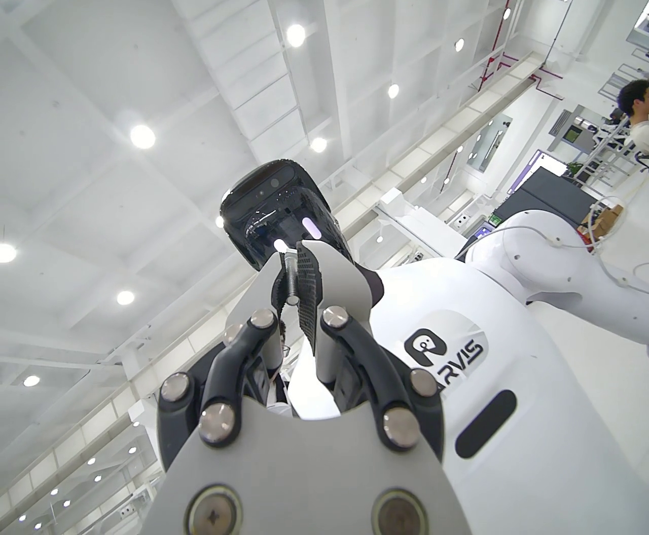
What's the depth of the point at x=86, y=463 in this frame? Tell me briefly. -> The range from the camera to the point at x=86, y=463 is 164.5in.
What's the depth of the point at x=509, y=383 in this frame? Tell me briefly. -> The range from the camera to the point at x=509, y=383 is 7.5in.
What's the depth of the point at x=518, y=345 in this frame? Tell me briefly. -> The range from the camera to the point at x=518, y=345 is 7.9in.
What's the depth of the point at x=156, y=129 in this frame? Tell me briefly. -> The range from the camera to the point at x=156, y=129 is 102.2in.
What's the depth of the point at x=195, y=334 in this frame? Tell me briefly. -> The range from the camera to the point at x=195, y=334 is 170.4in.
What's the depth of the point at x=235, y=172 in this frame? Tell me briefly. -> The range from the camera to the point at x=235, y=172 is 132.9in.
